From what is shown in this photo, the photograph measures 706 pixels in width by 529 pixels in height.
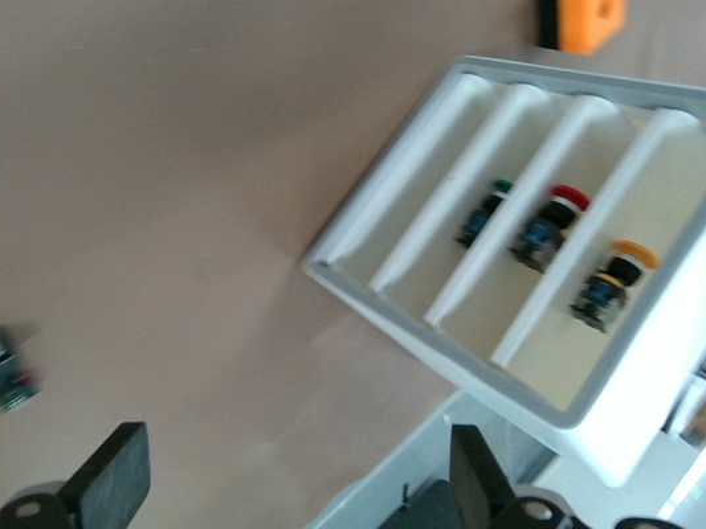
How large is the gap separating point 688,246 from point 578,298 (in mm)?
116

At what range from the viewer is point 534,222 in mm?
478

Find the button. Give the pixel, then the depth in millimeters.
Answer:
(604, 283), 447 millimeters

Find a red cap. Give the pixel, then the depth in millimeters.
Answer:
(554, 218), 478 millimeters

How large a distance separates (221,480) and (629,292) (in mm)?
481

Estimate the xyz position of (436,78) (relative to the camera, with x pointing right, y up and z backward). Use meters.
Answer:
(0.088, 0.197, -0.545)

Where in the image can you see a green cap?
(489, 206)

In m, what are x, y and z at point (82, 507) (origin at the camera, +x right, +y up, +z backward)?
(-0.060, -0.054, -0.111)

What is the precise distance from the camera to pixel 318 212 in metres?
0.52

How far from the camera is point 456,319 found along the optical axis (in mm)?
440

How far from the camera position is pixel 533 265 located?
47.9cm

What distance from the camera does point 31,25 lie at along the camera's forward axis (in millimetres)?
299

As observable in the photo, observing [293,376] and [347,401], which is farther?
[347,401]

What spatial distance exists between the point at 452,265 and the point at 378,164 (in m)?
0.13

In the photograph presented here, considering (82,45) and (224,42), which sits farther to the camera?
(224,42)

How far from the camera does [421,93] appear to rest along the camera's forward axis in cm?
54.0

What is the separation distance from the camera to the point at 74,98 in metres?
0.33

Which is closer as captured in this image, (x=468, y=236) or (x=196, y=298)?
(x=196, y=298)

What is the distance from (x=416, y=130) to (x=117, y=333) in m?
0.35

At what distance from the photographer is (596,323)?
45.1 centimetres
